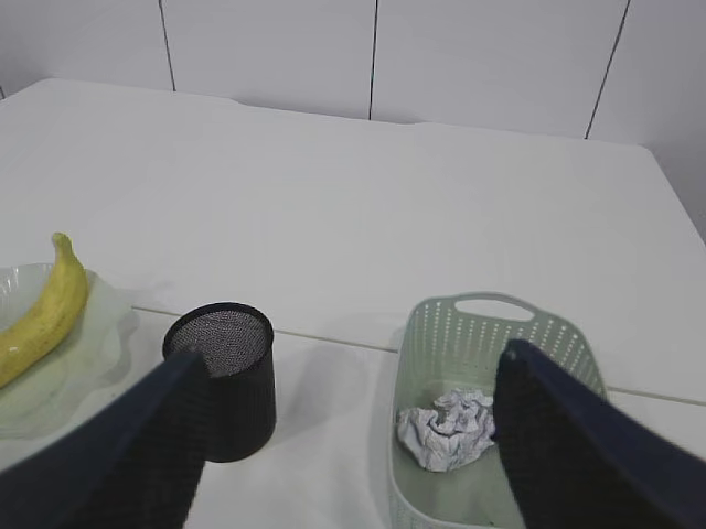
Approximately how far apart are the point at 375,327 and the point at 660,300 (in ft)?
1.103

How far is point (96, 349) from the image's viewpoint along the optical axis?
1.710 feet

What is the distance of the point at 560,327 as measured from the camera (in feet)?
1.544

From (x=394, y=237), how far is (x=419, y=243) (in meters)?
0.035

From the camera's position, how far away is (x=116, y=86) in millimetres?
1138

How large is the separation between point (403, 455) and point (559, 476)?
382 mm

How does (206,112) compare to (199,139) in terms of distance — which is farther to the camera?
(206,112)

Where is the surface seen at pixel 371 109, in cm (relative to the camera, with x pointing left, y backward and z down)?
(-3.1, -103.4, -25.4)

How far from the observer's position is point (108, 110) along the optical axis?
103.9 cm

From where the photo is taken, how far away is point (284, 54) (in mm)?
1008

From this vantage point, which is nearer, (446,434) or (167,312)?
(446,434)

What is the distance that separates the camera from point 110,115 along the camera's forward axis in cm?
102.0

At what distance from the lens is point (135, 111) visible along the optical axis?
1037mm

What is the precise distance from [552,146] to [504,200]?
223 mm

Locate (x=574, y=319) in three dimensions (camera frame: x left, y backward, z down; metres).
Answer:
(-0.243, -0.604, 0.085)

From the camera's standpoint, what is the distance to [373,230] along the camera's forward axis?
0.733 metres

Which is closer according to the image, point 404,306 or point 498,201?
point 404,306

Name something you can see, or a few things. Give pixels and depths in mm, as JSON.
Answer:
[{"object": "waste paper", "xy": [448, 430], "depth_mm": 428}]
